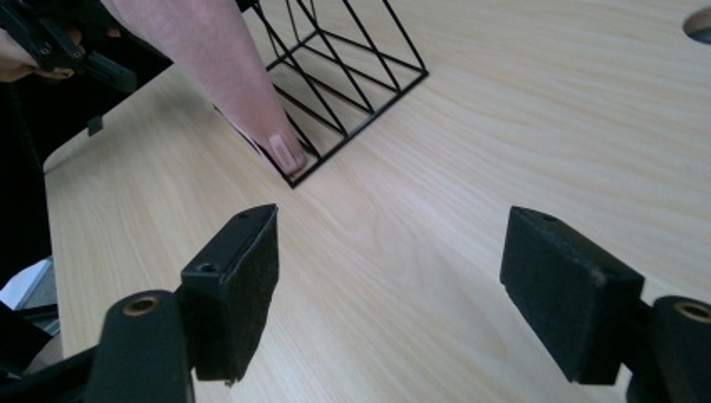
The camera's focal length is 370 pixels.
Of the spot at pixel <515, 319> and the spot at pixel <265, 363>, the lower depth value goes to the spot at pixel <515, 319>.
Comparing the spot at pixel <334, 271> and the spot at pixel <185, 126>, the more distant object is the spot at pixel <185, 126>.
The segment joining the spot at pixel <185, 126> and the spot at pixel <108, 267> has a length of 17.5 cm.
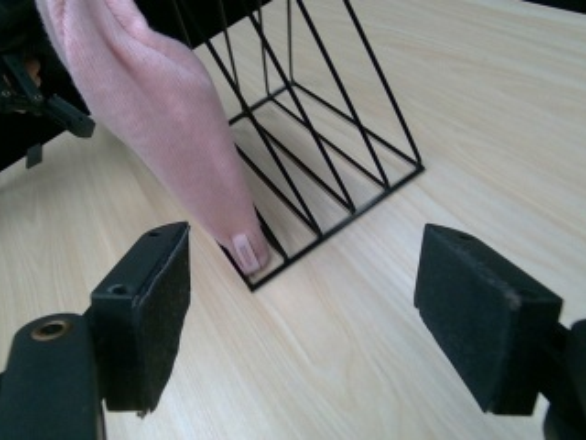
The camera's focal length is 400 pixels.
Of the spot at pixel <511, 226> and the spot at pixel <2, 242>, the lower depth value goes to the spot at pixel <511, 226>.
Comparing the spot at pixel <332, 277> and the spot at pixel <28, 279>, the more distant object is the spot at pixel <28, 279>.
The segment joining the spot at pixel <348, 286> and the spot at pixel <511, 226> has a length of 10.9 cm.
